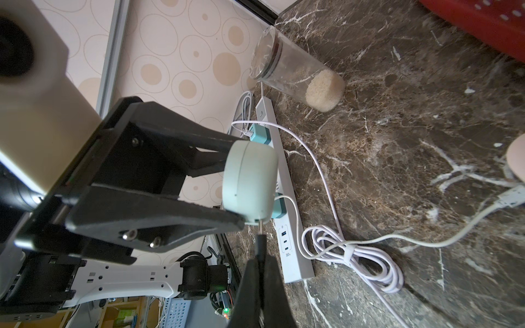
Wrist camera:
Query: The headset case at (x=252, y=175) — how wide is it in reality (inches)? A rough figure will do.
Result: ~1 inch.
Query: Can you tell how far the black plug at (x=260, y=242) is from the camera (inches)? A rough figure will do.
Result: ~4 inches.
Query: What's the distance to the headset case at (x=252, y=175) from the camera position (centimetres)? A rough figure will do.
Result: ~9 centimetres.
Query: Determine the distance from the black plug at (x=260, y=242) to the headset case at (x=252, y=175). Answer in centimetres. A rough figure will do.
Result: ~3 centimetres.
